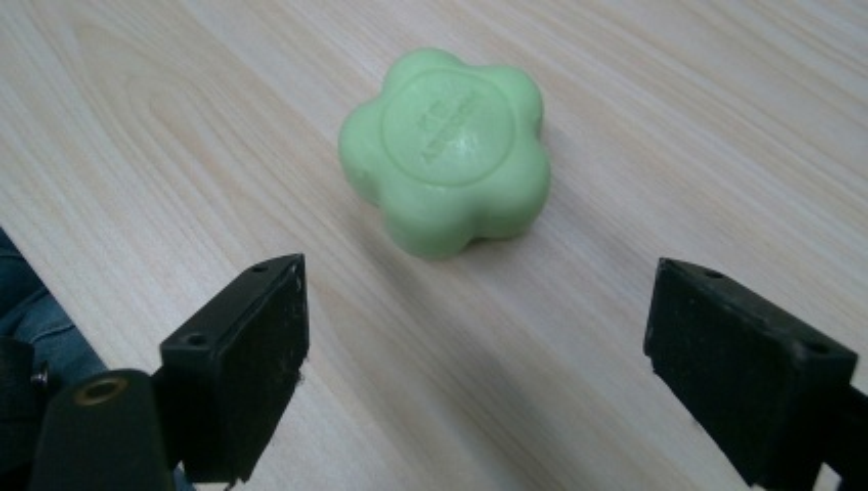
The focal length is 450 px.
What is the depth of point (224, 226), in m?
0.159
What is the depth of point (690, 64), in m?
0.171
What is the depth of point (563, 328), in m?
0.146
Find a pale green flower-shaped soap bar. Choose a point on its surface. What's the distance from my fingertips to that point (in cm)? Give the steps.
Where the fingertips would meet: at (468, 271), depth ~ 11.2 cm
Pale green flower-shaped soap bar: at (445, 158), depth ~ 12.4 cm
Forward = object depth - fingertip depth = 12.4 - 11.2 = 1.2 cm
Right of the fingertips ~ -0.5 cm
Down from the fingertips ~ -3.1 cm
Straight-line distance = sqrt(forward**2 + right**2 + down**2) = sqrt(1.2**2 + (-0.5)**2 + (-3.1)**2) = 3.4 cm
